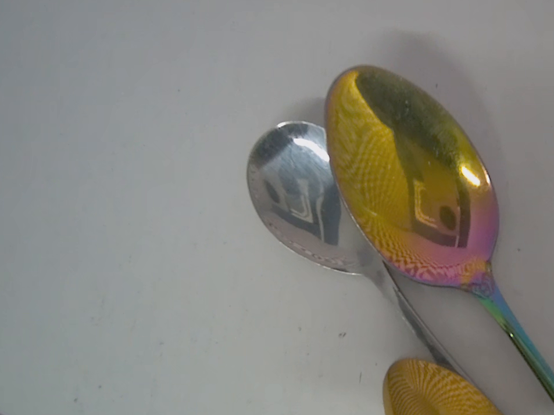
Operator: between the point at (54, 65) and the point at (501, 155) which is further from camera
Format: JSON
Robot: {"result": "point at (54, 65)"}
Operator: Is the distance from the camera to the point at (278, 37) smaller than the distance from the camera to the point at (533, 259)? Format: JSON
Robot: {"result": false}
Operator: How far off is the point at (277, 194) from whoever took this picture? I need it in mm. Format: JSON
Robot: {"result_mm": 136}
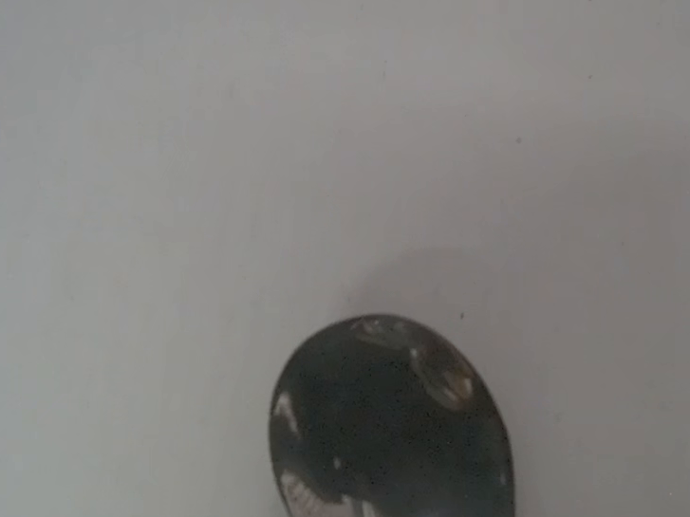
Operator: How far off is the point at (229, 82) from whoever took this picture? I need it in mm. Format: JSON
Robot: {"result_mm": 124}
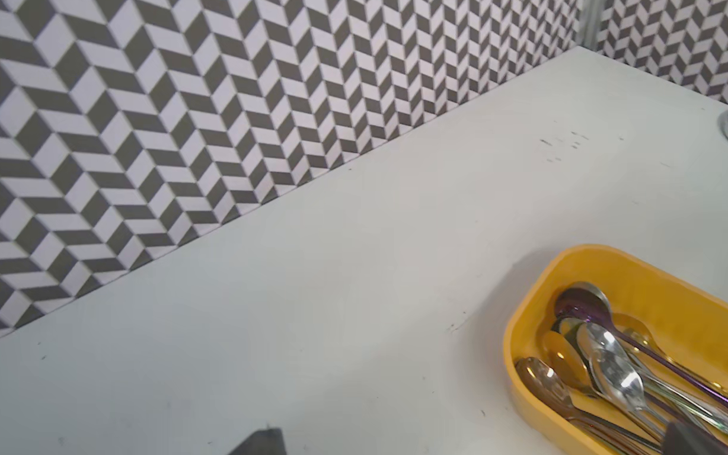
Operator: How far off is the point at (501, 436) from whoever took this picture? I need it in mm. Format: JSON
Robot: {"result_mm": 312}
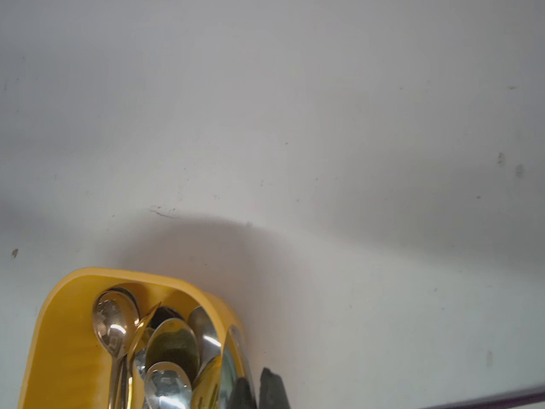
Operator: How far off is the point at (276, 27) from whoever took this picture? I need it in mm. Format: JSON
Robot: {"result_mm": 295}
